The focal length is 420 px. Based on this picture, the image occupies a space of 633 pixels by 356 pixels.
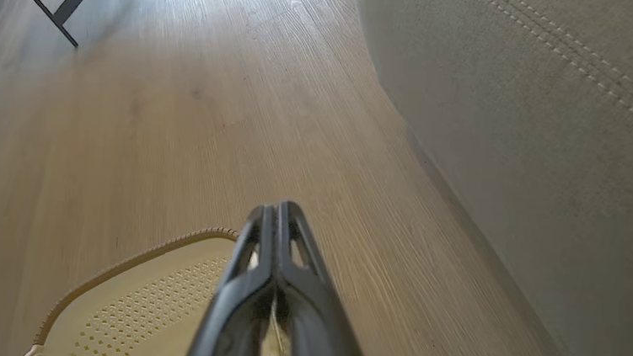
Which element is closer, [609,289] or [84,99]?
[609,289]

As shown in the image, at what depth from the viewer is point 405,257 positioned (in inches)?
21.72

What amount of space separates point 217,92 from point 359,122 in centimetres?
34.9

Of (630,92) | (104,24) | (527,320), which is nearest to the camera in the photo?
(630,92)

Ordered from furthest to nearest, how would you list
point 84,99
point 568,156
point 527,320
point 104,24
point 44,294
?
point 104,24
point 84,99
point 44,294
point 527,320
point 568,156

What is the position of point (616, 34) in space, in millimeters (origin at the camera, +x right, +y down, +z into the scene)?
(139, -67, 204)

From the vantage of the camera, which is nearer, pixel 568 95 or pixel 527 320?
pixel 568 95

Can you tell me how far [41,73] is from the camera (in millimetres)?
1280

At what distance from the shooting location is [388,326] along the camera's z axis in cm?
51.0

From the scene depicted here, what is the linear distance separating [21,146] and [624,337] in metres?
1.262

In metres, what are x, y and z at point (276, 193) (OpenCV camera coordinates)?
(-0.065, 0.026, 0.675)

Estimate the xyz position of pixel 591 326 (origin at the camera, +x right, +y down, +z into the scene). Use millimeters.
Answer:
(168, 91, 280)

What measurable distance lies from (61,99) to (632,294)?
1299mm

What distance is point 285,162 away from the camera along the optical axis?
0.710m

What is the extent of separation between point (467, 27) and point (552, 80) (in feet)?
0.256

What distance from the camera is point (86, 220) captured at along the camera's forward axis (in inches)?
31.31

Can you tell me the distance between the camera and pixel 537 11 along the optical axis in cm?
23.6

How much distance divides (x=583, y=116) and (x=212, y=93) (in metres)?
0.780

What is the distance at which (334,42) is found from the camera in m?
0.852

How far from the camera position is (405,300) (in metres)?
0.522

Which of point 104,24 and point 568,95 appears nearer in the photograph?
point 568,95

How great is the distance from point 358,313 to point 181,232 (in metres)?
0.329

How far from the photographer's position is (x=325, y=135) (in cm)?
71.4
